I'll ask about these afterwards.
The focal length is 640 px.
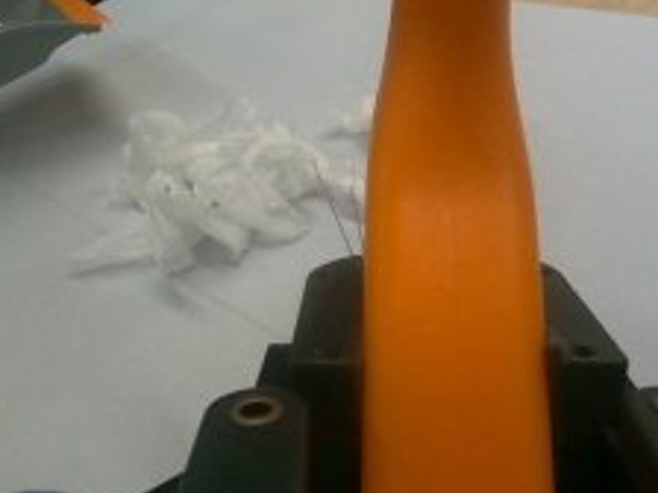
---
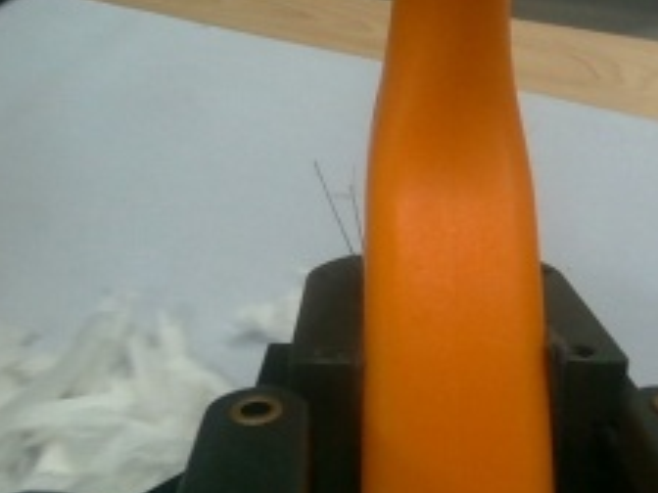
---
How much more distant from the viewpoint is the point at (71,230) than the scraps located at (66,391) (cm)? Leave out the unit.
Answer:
7.3
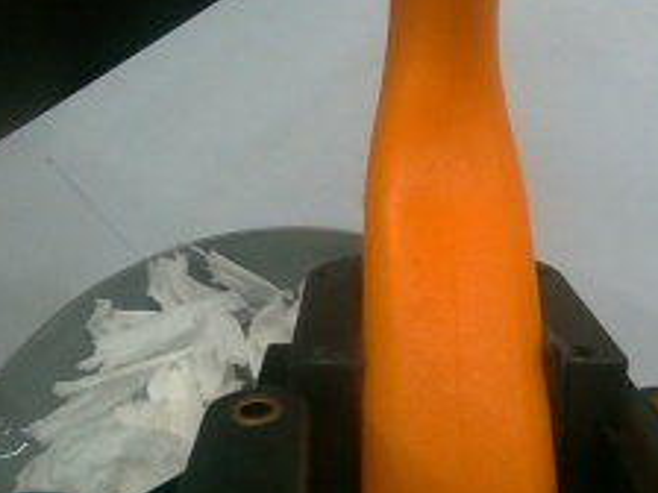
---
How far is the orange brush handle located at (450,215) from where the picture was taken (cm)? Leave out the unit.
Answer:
8.5
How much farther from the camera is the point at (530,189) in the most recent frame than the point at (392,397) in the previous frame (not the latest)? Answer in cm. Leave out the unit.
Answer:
19.0
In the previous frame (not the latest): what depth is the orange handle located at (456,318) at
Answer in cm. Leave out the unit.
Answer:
7.7
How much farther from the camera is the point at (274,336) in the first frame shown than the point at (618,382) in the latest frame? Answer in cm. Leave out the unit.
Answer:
17.8
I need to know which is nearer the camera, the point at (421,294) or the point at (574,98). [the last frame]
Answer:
point at (421,294)
